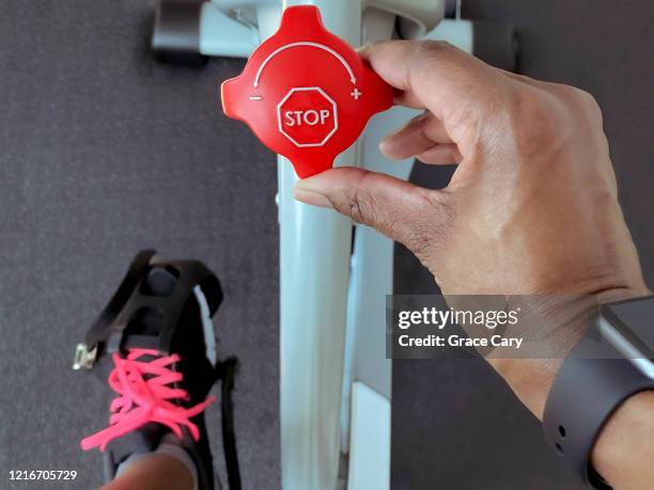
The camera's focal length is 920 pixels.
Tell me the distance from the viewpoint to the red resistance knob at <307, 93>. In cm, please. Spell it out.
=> forty-one centimetres
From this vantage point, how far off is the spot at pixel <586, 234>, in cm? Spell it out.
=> forty centimetres
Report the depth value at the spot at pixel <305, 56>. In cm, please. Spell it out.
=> forty-one centimetres
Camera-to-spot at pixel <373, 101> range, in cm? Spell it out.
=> forty-two centimetres
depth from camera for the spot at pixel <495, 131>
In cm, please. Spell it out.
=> thirty-nine centimetres
